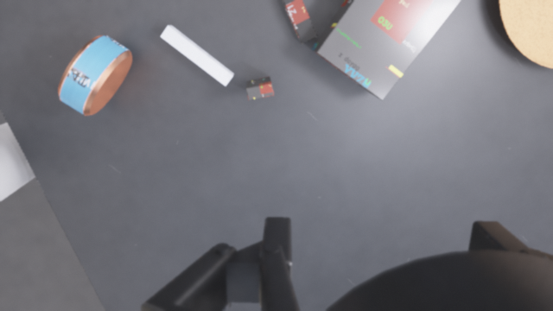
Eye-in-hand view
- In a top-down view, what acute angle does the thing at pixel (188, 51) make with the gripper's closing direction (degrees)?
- ~38 deg
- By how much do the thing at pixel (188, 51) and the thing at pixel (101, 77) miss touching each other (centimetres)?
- ~4 cm
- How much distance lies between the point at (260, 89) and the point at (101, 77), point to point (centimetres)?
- ~16 cm
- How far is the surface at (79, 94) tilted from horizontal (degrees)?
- ~17 deg
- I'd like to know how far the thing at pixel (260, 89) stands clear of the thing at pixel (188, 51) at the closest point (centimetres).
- ~2 cm
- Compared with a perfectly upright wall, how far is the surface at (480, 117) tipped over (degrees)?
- ~90 deg
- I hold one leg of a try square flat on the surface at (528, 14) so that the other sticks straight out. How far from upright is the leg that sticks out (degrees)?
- ~0 deg
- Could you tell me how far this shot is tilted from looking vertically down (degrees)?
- ~20 deg
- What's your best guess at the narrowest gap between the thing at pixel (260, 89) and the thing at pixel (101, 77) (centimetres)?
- ~13 cm
